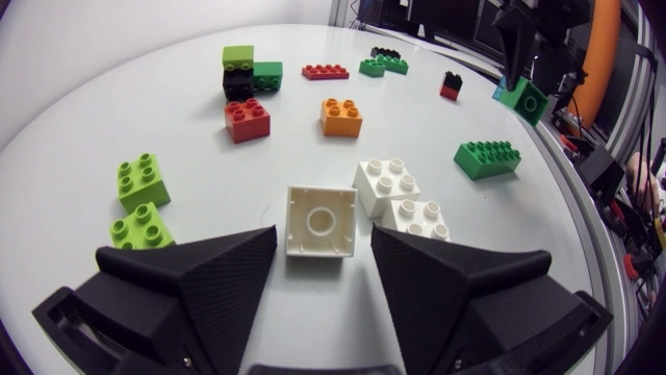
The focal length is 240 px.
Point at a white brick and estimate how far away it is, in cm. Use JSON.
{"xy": [319, 221], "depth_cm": 10.5}
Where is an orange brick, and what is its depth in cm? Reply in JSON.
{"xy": [341, 116], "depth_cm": 19.4}
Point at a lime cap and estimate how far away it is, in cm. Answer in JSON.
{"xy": [238, 55], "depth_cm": 20.0}
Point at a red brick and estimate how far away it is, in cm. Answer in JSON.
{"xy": [247, 119], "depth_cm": 17.2}
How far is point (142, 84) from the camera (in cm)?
26.5
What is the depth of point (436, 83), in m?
0.412
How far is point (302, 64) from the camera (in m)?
0.363
